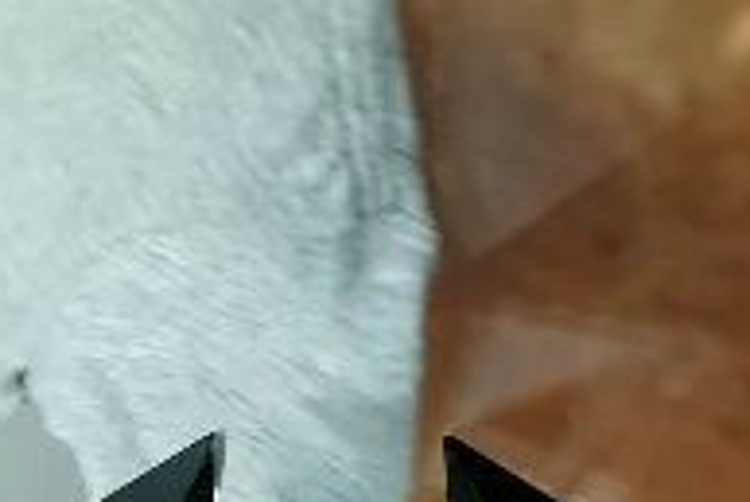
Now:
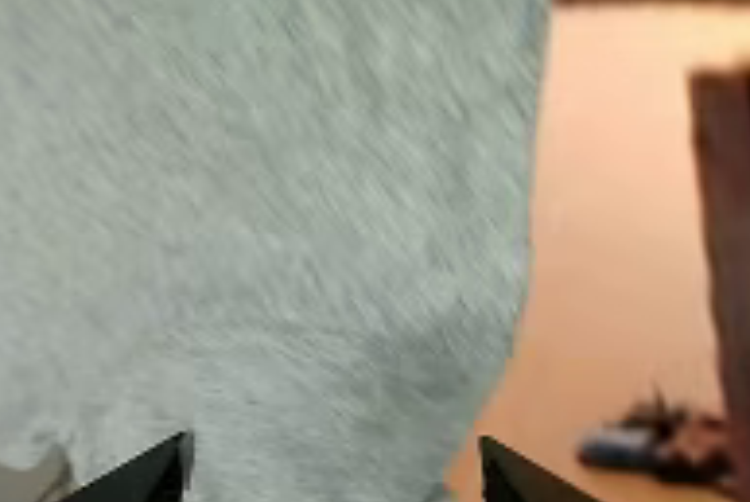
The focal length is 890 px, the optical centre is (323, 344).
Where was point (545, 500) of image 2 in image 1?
on the gripper
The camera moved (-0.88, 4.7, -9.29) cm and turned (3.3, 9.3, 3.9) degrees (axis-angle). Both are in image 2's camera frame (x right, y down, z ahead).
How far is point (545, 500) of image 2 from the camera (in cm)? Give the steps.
Match in image 1: it moves with the camera, so can't triangulate
Depth by eye: about 16.2 cm
